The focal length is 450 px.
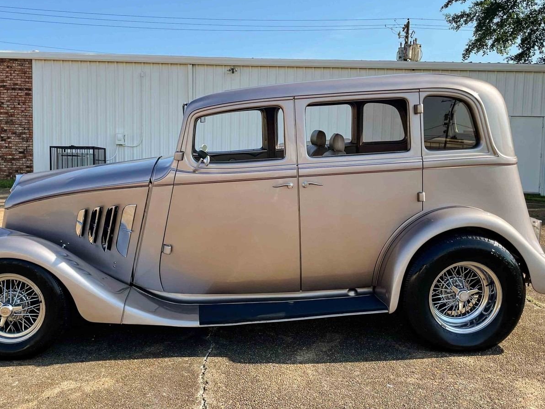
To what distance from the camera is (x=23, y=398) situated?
8.78ft

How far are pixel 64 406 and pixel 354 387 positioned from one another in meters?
1.79

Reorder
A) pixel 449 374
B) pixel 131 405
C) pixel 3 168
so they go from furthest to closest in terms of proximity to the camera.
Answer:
pixel 3 168 → pixel 449 374 → pixel 131 405

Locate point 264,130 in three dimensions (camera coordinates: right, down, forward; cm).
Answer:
(-7, -64, 391)

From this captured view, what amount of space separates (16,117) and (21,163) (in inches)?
58.6

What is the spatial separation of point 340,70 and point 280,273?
39.5ft

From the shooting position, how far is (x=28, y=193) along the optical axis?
12.0ft

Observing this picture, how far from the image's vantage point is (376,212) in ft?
11.7

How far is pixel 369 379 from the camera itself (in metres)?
3.09

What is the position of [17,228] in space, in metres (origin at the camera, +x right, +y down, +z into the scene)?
(-2.11, 0.20, 3.62)

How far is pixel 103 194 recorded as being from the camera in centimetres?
352

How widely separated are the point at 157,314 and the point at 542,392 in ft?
8.46

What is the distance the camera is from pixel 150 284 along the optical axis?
3563 mm

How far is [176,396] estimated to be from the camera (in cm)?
277

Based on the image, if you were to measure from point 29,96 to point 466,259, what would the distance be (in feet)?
48.1

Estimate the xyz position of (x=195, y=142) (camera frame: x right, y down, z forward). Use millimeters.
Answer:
(-624, -501, 3621)

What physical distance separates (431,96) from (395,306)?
1660mm

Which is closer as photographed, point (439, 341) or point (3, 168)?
point (439, 341)

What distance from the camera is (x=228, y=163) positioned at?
356cm

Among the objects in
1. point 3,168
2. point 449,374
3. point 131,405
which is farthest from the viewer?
point 3,168

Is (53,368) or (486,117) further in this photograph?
(486,117)

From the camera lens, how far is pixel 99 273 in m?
3.45
